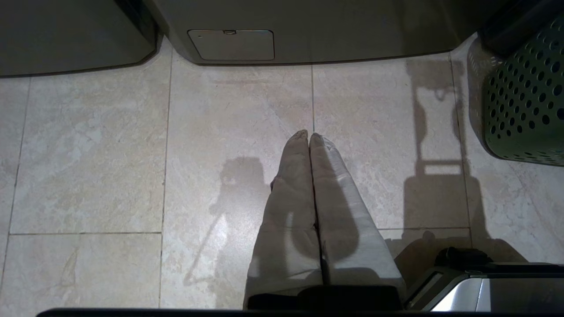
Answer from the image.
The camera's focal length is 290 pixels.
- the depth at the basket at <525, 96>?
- Roughly 51.1 centimetres.
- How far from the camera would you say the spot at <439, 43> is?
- Around 62.2 centimetres.
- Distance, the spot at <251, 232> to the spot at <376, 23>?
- roughly 48.0 centimetres
